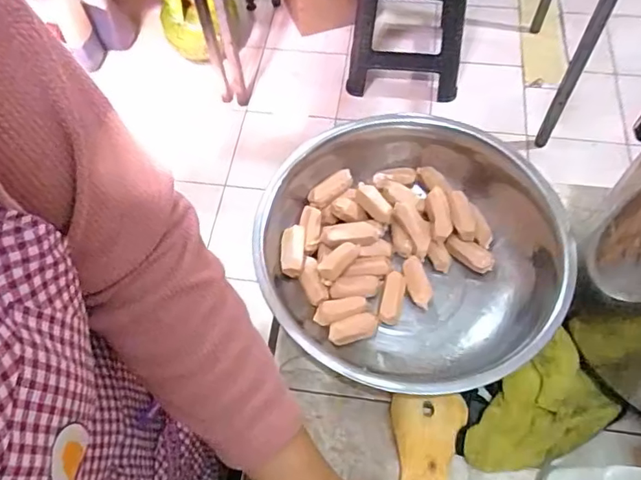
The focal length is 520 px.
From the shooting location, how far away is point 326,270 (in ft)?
1.540

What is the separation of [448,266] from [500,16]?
1.731 metres

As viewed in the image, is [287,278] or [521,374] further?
[287,278]

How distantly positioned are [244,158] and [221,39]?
39.0cm

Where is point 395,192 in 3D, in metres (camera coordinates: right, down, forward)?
(0.075, -0.047, 0.513)

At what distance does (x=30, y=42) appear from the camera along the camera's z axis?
7.43 inches

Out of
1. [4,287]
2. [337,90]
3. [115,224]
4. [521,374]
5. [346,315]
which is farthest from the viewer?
[337,90]

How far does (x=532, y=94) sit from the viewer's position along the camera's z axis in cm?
178.1

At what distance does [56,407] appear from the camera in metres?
0.185

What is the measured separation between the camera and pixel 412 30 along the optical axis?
1979 millimetres

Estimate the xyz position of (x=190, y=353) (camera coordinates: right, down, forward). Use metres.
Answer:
(-0.076, 0.066, 0.303)

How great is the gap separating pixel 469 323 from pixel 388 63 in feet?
4.596

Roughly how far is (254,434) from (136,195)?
0.151m

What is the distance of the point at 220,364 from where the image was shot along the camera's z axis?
30.3 centimetres

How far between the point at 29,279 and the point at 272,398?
169 millimetres

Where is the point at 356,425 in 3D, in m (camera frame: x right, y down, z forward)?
(0.031, 0.158, 0.441)

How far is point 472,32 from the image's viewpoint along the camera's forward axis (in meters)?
1.958

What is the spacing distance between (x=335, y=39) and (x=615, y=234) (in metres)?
1.664

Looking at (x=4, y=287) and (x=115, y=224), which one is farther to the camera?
(x=115, y=224)

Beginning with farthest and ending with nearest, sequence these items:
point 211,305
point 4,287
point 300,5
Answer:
point 300,5, point 211,305, point 4,287

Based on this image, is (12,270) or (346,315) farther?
(346,315)

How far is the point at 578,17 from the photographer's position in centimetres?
176.9

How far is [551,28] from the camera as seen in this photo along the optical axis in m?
1.849
